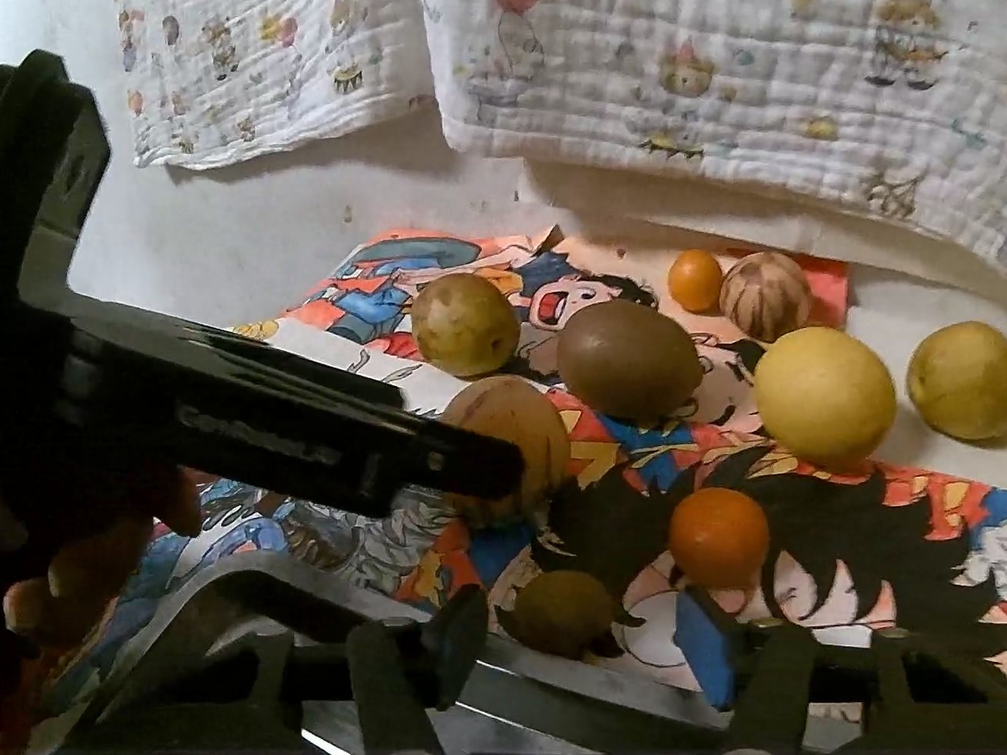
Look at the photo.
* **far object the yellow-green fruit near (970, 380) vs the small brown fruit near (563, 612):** the yellow-green fruit
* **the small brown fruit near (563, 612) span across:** 3cm
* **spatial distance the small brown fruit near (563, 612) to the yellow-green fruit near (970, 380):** 20cm
